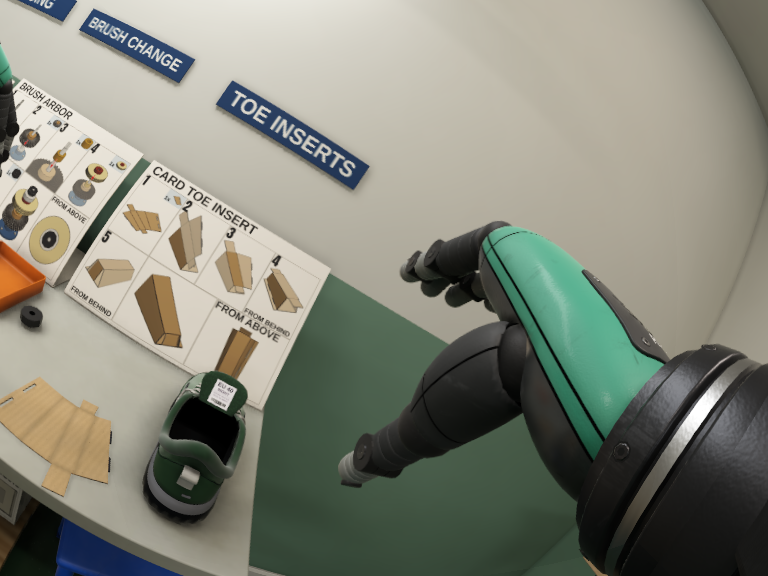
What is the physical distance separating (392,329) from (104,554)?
79.2cm

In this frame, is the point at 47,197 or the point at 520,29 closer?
the point at 47,197

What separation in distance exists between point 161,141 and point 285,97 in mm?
272

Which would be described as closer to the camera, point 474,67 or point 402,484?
point 474,67

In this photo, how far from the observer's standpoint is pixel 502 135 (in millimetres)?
774

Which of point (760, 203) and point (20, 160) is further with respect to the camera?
point (760, 203)

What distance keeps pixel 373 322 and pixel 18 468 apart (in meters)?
0.707

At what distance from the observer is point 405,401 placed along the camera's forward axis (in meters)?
0.892

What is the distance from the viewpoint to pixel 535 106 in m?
0.771

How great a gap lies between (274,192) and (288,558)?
1111mm

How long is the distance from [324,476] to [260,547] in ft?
1.287

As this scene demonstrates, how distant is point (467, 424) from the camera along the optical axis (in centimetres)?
10.1

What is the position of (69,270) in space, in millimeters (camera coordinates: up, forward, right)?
(34, 544, -609)

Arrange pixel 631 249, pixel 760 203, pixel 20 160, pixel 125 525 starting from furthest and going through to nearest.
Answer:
1. pixel 760 203
2. pixel 631 249
3. pixel 20 160
4. pixel 125 525

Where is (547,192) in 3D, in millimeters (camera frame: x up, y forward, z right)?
(233, 832, 399)

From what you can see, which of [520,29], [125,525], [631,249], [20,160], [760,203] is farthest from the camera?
[760,203]

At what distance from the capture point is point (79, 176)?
1.689ft

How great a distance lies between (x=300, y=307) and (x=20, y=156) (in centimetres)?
67.2

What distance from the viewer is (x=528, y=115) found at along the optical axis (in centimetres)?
77.4

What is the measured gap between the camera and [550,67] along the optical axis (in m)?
0.752

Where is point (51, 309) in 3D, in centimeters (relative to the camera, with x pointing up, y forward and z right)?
(-3.4, 43.1, -53.2)

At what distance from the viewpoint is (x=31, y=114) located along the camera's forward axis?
1.528 ft

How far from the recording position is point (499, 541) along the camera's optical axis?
1160 mm
